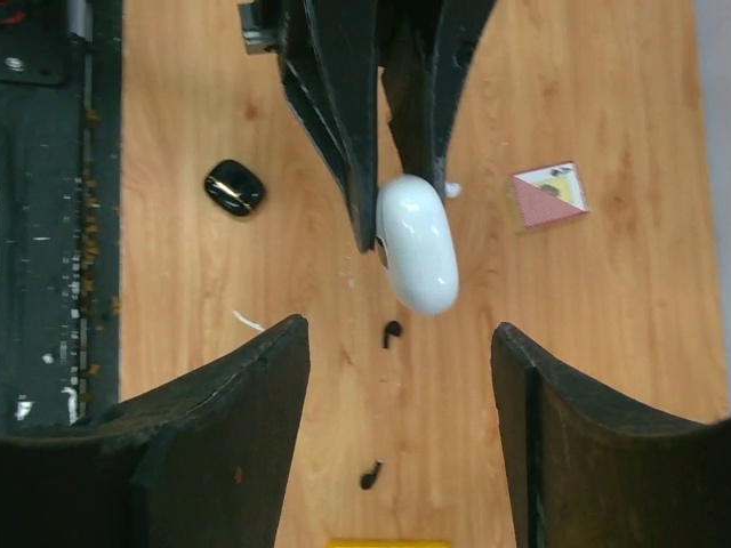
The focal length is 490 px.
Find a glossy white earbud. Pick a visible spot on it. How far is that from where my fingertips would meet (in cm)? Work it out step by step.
Where the fingertips would meet: pixel (399, 330), depth ≈ 14.9 cm
Glossy white earbud: pixel (415, 242), depth ≈ 17.1 cm
Forward = object depth - fingertip depth = 17.1 - 14.9 = 2.2 cm
Right of the fingertips ≈ 0.5 cm
Down from the fingertips ≈ -2.8 cm
Distance = √(forward² + right² + down²) = √(2.2² + 0.5² + (-2.8)²) = 3.6 cm
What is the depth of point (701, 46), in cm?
67.5
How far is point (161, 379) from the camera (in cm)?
44.6
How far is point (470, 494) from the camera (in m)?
0.523
